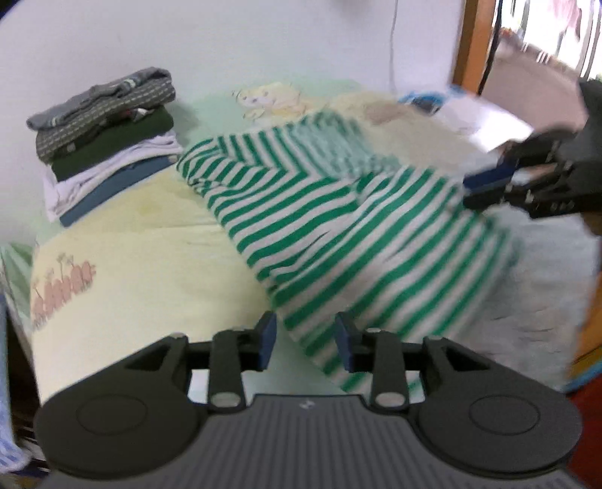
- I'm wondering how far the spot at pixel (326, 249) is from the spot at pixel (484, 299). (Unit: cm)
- about 16.9 cm
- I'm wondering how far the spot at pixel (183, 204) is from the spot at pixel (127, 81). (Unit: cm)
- about 21.5 cm
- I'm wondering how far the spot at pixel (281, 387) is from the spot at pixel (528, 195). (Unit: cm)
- about 24.9 cm
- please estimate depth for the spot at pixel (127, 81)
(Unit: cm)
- about 28.1 cm
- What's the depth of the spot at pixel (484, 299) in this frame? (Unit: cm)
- about 24.4 cm
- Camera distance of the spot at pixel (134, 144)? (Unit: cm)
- about 33.1 cm
